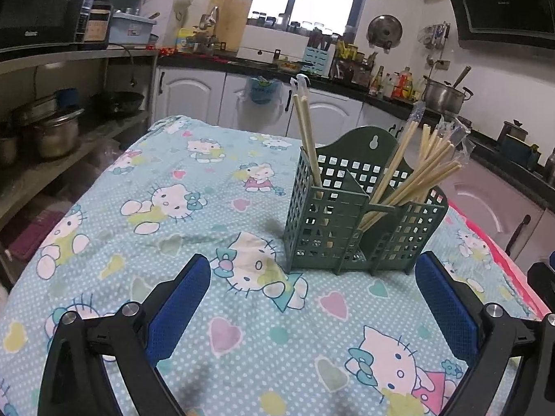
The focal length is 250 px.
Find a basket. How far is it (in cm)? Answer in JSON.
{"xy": [322, 236], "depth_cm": 25.9}
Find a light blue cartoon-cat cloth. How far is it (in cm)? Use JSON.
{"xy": [281, 359], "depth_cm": 17.1}
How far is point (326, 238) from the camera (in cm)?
26.2
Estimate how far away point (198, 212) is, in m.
0.315
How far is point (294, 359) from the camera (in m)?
0.173
